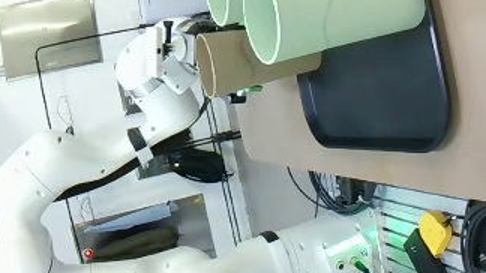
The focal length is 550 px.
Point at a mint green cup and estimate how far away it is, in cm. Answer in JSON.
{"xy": [302, 8], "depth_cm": 43.8}
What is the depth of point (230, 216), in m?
4.50
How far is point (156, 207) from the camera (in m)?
4.25
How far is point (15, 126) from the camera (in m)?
3.92
